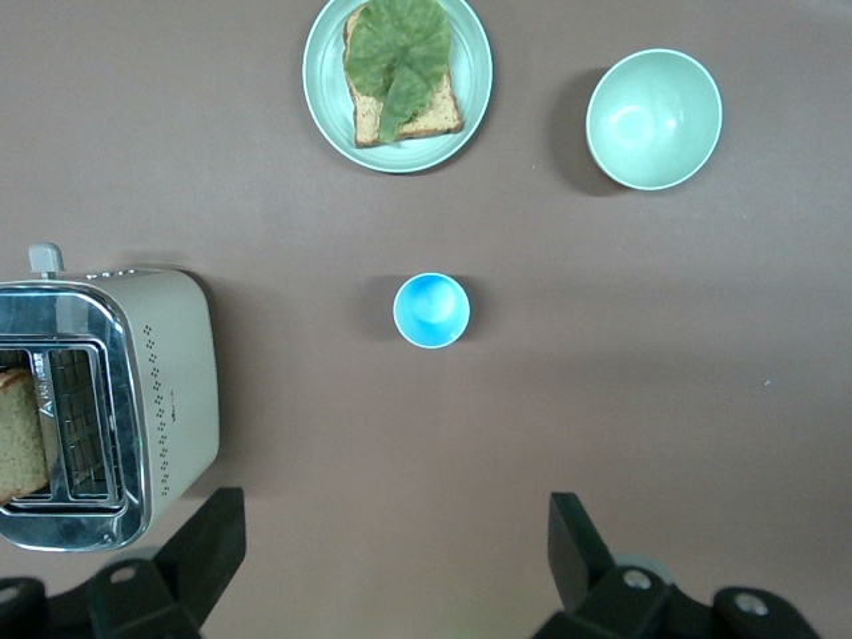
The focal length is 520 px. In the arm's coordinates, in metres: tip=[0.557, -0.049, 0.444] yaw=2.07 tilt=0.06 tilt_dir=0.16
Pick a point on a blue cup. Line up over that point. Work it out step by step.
Blue cup: at (430, 305)
Spot straight below the gripper: (428, 327)
Gap right in the image ≈ 0.003 m
Gap up in the image ≈ 0.024 m
Image right, in the arm's axes = (cos(yaw), sin(yaw)) = (cos(2.07), sin(2.07)) = (-0.479, 0.878)
Image up, in the arm's axes = (-sin(yaw), cos(yaw)) = (-0.878, -0.479)
Move = gap right * image right + gap up * image up = 0.003 * (-0.479, 0.878) + 0.024 * (-0.878, -0.479) = (-0.023, -0.009) m
Target = tip + move = (0.557, -0.049) + (-0.023, -0.009) = (0.534, -0.058) m
Distance to move = sqrt((-0.023)^2 + (-0.009)^2) = 0.025 m
Lined up before moving (within 0.02 m)? 0.025 >= 0.02, so no
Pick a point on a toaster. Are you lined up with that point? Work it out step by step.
Toaster: at (113, 345)
Spot straight below the gripper: (428, 327)
Gap right in the image ≈ -0.264 m
Gap up in the image ≈ 0.012 m (as if seen from straight overhead; perspective puts the point's pixel below the landing spot)
Image right, in the arm's axes = (cos(yaw), sin(yaw)) = (cos(2.07), sin(2.07)) = (-0.479, 0.878)
Image up, in the arm's axes = (-sin(yaw), cos(yaw)) = (-0.878, -0.479)
Move = gap right * image right + gap up * image up = -0.264 * (-0.479, 0.878) + 0.012 * (-0.878, -0.479) = (0.116, -0.238) m
Target = tip + move = (0.557, -0.049) + (0.116, -0.238) = (0.673, -0.287) m
Distance to move = sqrt(0.116^2 + (-0.238)^2) = 0.265 m
Lined up (within 0.02 m)? 0.265 >= 0.02, so no
